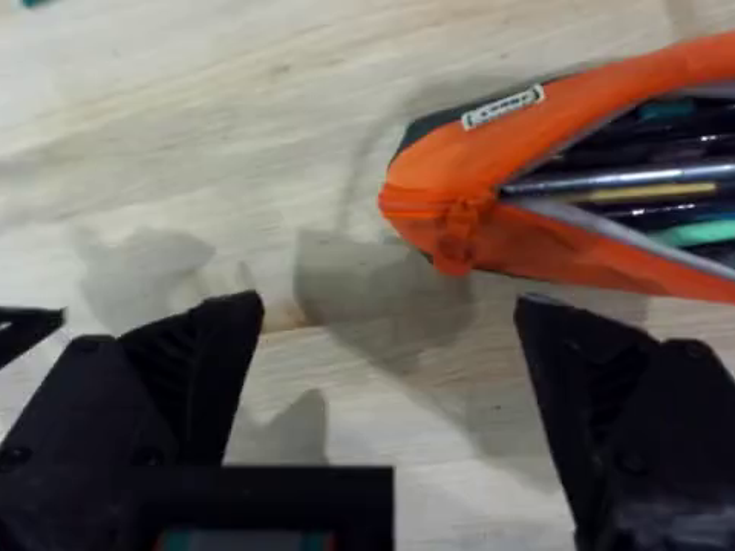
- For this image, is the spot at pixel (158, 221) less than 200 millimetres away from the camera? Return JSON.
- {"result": false}
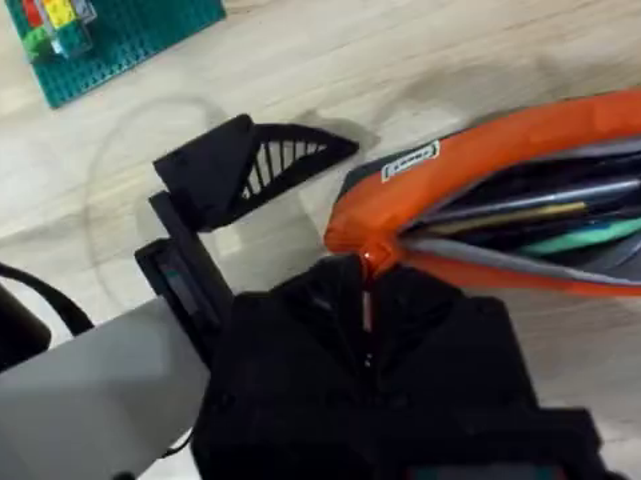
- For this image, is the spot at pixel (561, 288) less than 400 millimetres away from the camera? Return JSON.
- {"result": true}
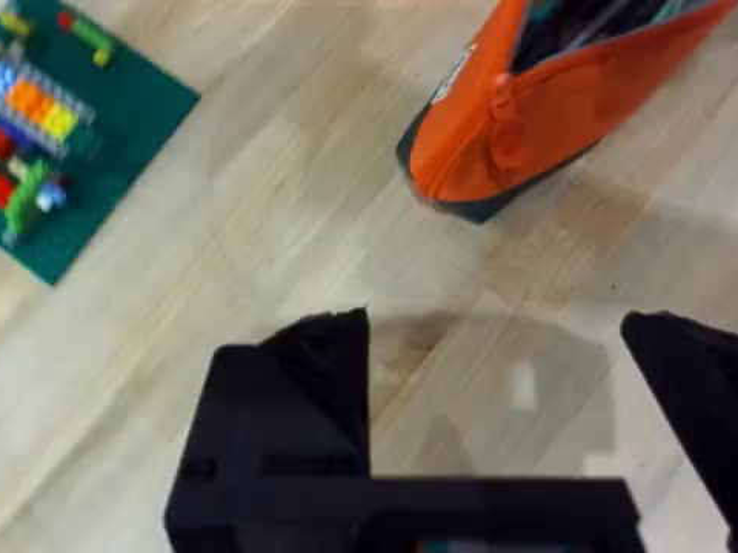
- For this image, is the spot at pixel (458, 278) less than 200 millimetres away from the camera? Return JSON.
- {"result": false}
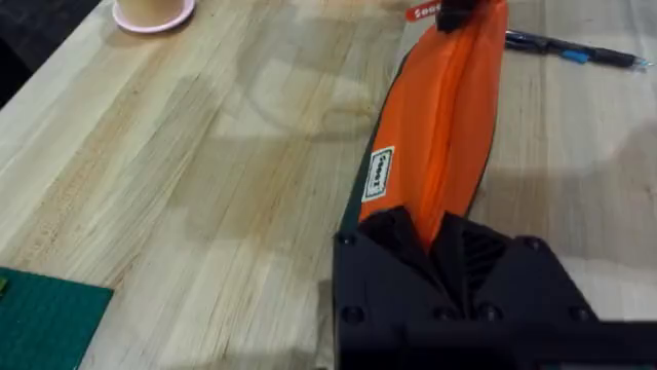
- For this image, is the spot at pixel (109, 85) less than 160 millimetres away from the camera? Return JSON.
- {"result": false}
